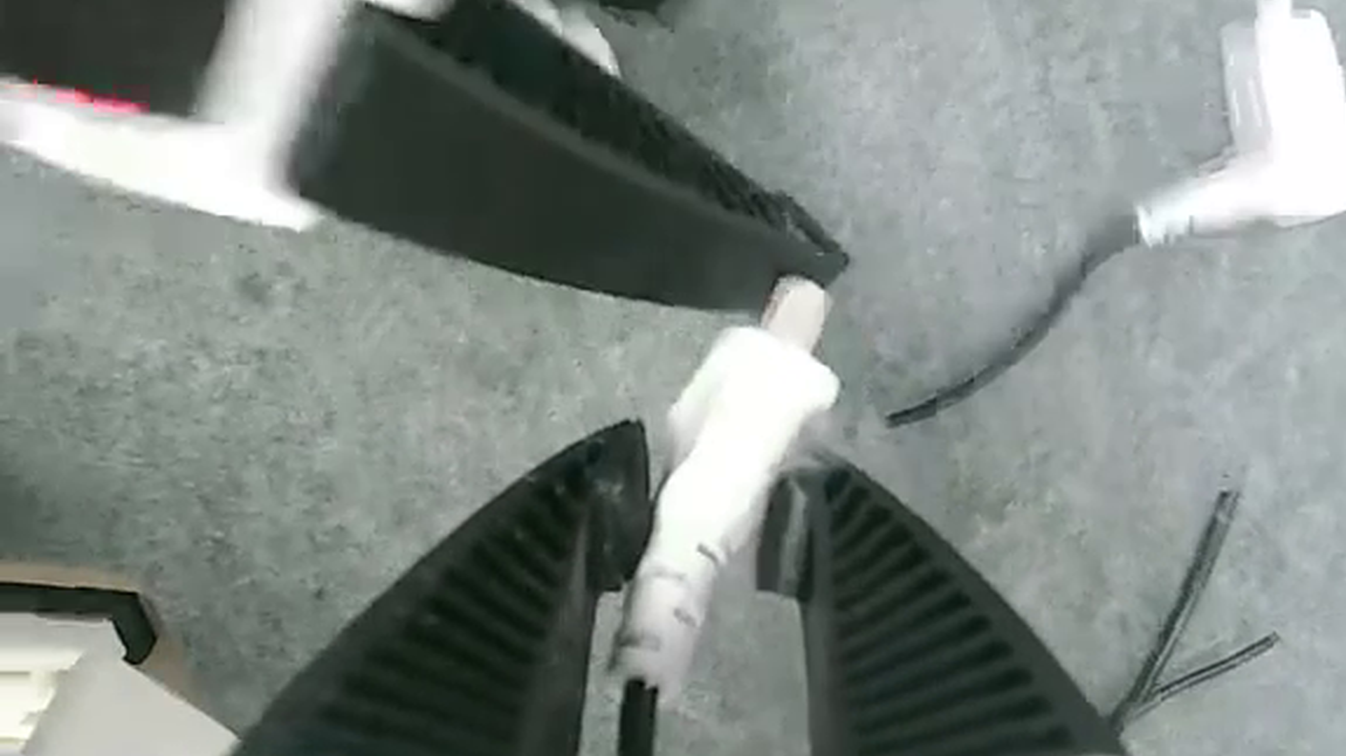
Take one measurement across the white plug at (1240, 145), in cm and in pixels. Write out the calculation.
Actual size ≈ 5.8 cm
Endpoints: (1224, 29), (1252, 222)
Size in pixels = √((1252 - 1224)² + (222 - 29)²) = 195 px
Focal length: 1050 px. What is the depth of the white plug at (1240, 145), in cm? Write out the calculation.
Depth = focal length · actual size / size in pixels = 1050 · 5.8 / 195 = 31.2 cm
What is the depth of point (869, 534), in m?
0.11
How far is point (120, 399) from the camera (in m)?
0.24
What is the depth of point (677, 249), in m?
0.12
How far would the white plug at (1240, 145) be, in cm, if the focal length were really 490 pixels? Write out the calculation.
Depth = focal length · actual size / size in pixels = 490 · 5.8 / 195 = 14.6 cm
